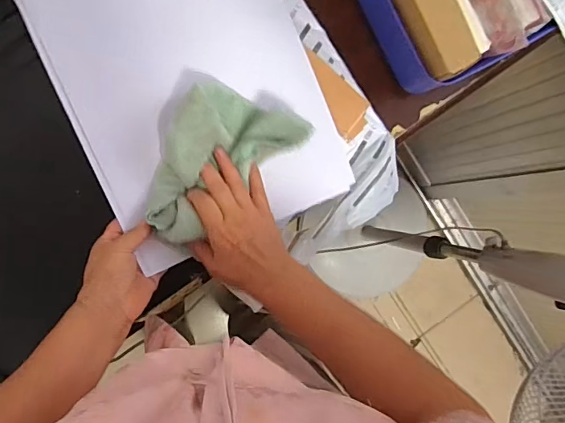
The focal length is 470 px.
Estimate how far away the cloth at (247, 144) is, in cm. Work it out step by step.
Edge pixels: (154, 232), (289, 106)
Physical size ≈ 19.2 cm
Size in pixels = sqrt((289 - 154)^2 + (232 - 106)^2) = 185 px
Depth = focal length * physical size / size in pixels = 470 * 19.2 / 185 = 48.8 cm
